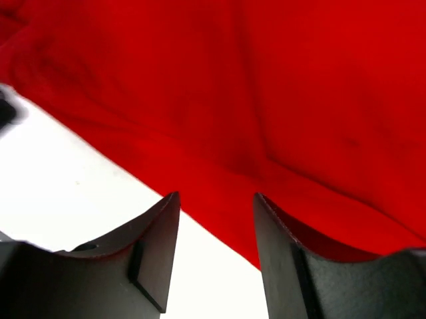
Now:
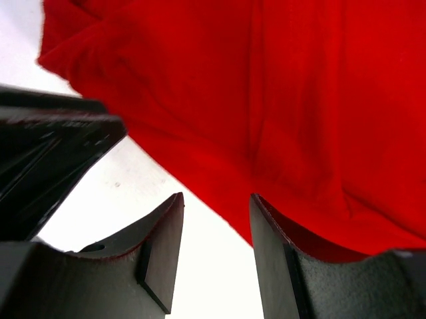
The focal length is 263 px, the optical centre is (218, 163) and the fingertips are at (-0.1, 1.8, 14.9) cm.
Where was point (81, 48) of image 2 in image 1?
[11, 53]
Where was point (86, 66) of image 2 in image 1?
[21, 70]
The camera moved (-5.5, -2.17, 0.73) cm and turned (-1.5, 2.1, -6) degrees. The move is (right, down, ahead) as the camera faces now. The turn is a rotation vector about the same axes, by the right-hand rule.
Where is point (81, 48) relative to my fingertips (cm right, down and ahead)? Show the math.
Same point in image 1: (11, 53)
Lens distortion: small
With the camera's turn undone = (11, 53) rotated by (1.5, -2.1, 6) degrees = (6, 19)
Disparity in x = 6 - 81 = -75 px
Pixels from centre = 6 - 218 = -212 px
Depth = (focal length * move right - pixels from centre * move ahead) / disparity = (263 * (-5.5) - (-212) * 0.73) / (-75) = (-1446.5 - (-154.76)) / (-75) = -1291.74 / (-75) = 17.2 cm
Right of the camera: about -9.0 cm
Down from the camera: about -7.7 cm
Offset = (right, down, depth) - fingertips = (-9.0, -7.7, 17.2) - (-0.1, 1.8, 14.9) = (-8.9, -9.5, 2.3) cm
Would the fingertips close on that exact spot? no
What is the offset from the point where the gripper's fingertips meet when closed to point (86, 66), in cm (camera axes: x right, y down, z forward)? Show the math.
Same point in image 1: (21, 70)
Lens distortion: small
With the camera's turn undone = (21, 70) rotated by (1.5, -2.1, 6) degrees = (15, 38)
Disparity in x = 15 - 86 = -71 px
Pixels from centre = 15 - 218 = -203 px
Depth = (focal length * move right - pixels from centre * move ahead) / disparity = (263 * (-5.5) - (-203) * 0.73) / (-71) = (-1446.5 - (-148.19)) / (-71) = -1298.31 / (-71) = 18.3 cm
Right of the camera = (x - centre x) * depth / focal length = (86 - 218) * 18.3 / 263 = -9.2 cm
Down from the camera = (y - centre y) * depth / focal length = (66 - 163) * 18.3 / 263 = -6.7 cm
Offset = (right, down, depth) - fingertips = (-9.2, -6.7, 18.3) - (-0.1, 1.8, 14.9) = (-9.1, -8.5, 3.4) cm
Would the fingertips close on that exact spot? no
